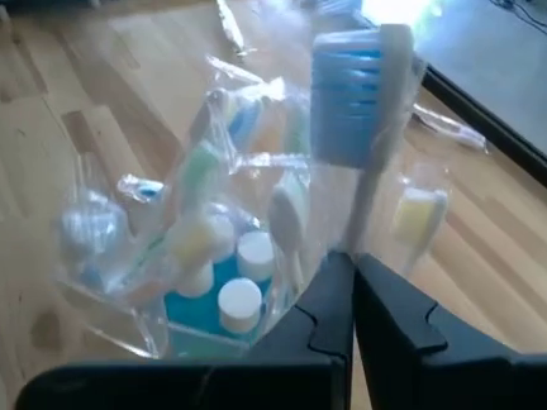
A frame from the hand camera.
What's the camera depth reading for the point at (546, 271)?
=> I'd say 351 mm.
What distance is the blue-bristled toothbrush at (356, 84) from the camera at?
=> It's roughly 100 mm from the lens.
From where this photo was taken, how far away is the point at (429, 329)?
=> 63 mm.
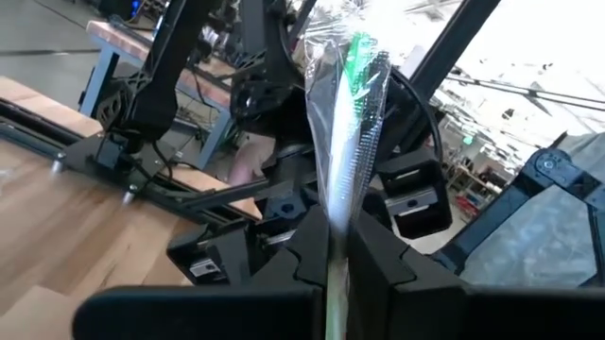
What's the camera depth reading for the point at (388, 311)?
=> I'd say 65 mm.
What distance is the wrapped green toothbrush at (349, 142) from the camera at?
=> It's roughly 94 mm from the lens.
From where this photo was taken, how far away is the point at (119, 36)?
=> 1265 mm.
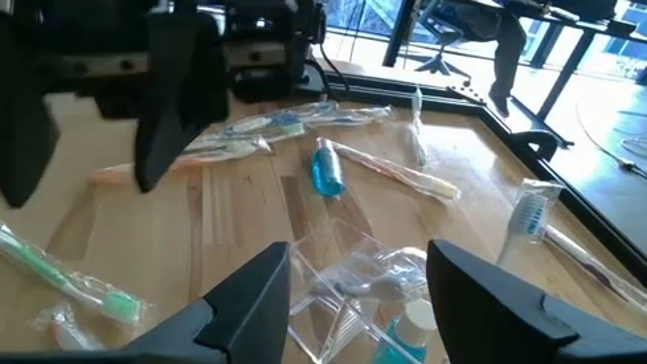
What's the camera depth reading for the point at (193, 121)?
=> I'd say 211 mm.
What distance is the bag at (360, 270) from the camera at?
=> It's roughly 409 mm from the lens.
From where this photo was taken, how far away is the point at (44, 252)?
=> 338 mm.
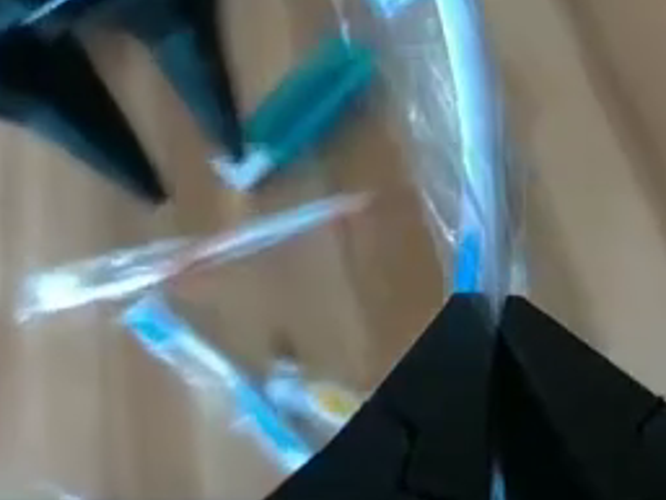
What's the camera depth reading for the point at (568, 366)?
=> I'd say 82 mm.
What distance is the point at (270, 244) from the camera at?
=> It's roughly 396 mm from the lens.
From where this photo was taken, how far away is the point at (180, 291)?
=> 412 mm.
